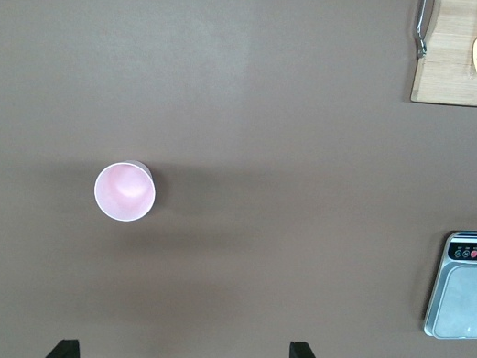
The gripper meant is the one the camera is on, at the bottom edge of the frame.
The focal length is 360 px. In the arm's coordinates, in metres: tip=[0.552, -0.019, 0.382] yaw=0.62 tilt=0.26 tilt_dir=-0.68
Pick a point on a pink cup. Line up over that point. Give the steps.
Pink cup: at (124, 188)
Going straight down, the gripper lands at: (182, 170)
Error right in the picture ~ -0.087 m
Error up in the picture ~ -0.020 m
Picture right, in the arm's axes = (cos(yaw), sin(yaw)) = (cos(0.62), sin(0.62)) = (0.814, 0.581)
Picture up, in the arm's axes = (-sin(yaw), cos(yaw)) = (-0.581, 0.814)
Move = error right * picture right + error up * picture up = -0.087 * (0.814, 0.581) + (-0.020) * (-0.581, 0.814) = (-0.059, -0.067) m
Goal = tip + move = (0.552, -0.019) + (-0.059, -0.067) = (0.493, -0.086) m
Distance to move = sqrt((-0.059)**2 + (-0.067)**2) = 0.089 m
Lined up to begin with (within 0.02 m)? 0.089 >= 0.02, so no
